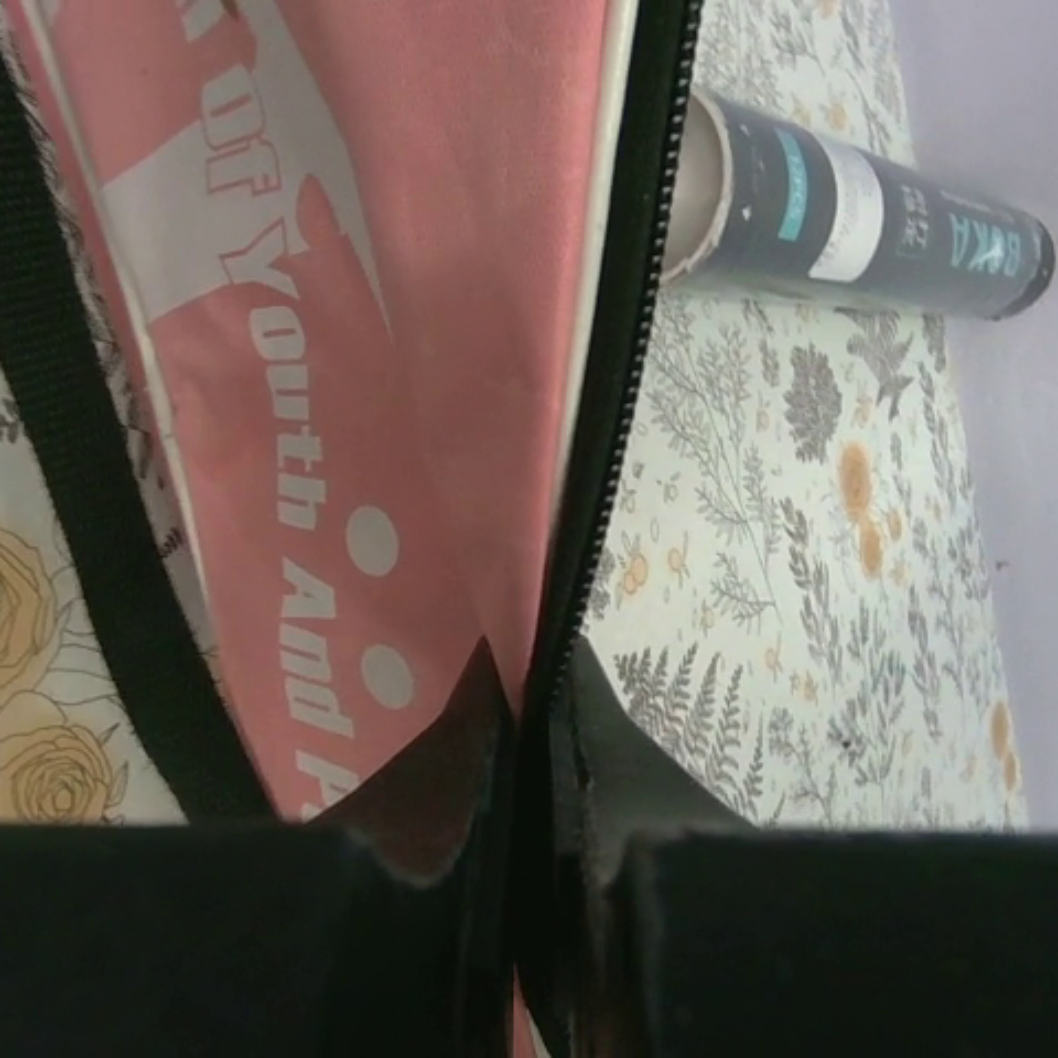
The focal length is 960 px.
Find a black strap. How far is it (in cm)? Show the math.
Location: (3, 208)
Edge pixels: (27, 428), (110, 399)
Span in the image = sqrt((110 - 27)**2 + (428 - 399)**2) = 88 px
Actual span ~ 1.8 cm
Distance from the camera = focal length * actual span / span in the image = 960 * 1.8 / 88 = 19.6 cm
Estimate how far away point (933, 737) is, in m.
0.58
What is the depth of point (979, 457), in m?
0.66
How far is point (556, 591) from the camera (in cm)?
11.1
